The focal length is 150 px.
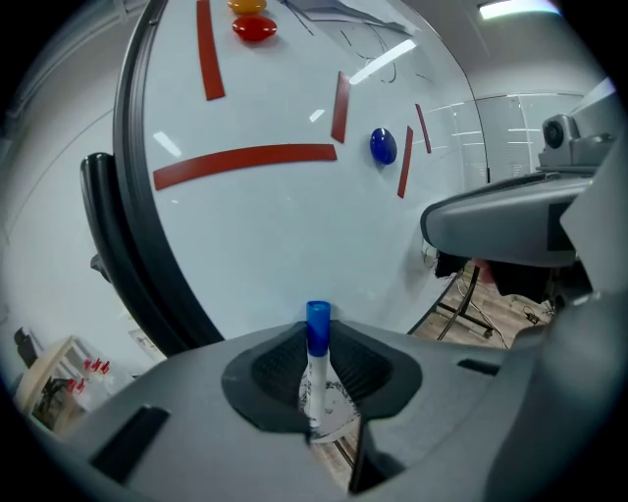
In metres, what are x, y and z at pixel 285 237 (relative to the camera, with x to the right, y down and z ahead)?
(-0.018, -0.007, 0.087)

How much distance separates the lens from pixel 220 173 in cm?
6.3

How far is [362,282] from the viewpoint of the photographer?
0.421 feet

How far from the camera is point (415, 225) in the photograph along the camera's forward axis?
5.85 inches

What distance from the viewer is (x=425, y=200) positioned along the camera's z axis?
0.15m

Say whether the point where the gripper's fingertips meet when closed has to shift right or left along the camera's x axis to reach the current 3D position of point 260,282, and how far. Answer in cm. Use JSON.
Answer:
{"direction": "left", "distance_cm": 4.2}

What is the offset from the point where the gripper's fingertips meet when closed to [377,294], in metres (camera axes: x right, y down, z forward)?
(0.057, -0.007, 0.034)

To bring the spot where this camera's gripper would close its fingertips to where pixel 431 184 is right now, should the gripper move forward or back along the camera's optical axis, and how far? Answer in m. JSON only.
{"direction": "forward", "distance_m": 0.040}

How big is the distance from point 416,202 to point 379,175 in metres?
0.07

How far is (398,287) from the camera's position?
0.16 metres

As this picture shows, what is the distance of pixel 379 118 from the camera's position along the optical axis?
9.5 cm

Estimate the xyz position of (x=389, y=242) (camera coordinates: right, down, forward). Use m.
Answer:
(0.070, -0.007, 0.132)

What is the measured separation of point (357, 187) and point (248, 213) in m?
0.08

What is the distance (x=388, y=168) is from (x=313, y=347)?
160 millimetres

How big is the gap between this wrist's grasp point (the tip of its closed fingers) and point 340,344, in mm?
25

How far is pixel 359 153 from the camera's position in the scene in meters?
0.10

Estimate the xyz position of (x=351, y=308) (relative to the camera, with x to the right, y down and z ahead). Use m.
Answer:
(0.034, 0.055, 0.131)

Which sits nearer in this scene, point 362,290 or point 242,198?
point 242,198

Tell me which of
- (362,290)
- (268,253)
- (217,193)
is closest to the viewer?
(217,193)

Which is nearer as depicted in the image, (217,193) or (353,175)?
(217,193)

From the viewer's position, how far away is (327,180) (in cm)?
9.0

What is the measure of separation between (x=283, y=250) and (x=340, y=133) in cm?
8.7

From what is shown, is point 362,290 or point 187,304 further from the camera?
point 362,290

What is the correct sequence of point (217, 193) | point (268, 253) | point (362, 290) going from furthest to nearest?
point (362, 290)
point (268, 253)
point (217, 193)

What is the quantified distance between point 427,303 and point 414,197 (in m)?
0.22

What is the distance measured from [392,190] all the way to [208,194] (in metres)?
0.14

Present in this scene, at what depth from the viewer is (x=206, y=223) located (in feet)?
0.21
